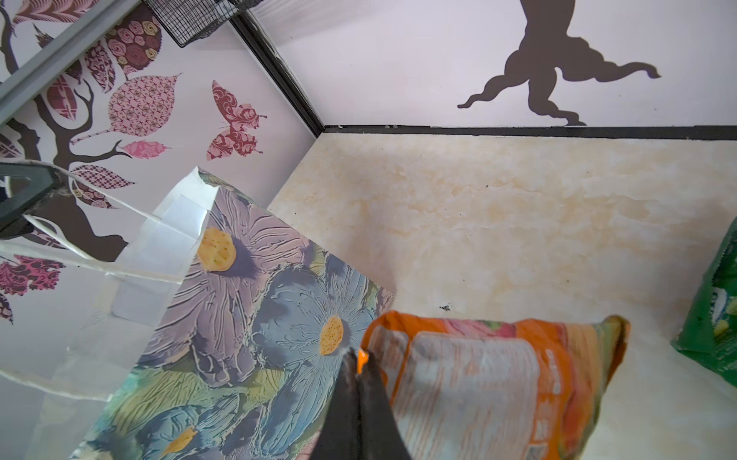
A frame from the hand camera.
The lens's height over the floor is 34.7 centimeters.
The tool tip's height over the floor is 25.5 centimeters.
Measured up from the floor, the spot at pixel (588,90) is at 3.3 centimeters.
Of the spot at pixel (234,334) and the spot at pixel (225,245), the spot at pixel (225,245) is higher.
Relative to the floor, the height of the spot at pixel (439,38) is 14.3 centimeters.
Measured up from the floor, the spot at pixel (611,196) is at 0.0 centimeters.
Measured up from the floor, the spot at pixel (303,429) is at 9.3 centimeters.
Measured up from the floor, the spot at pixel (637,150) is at 0.0 centimeters.
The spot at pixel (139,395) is 25.6 centimeters above the floor.
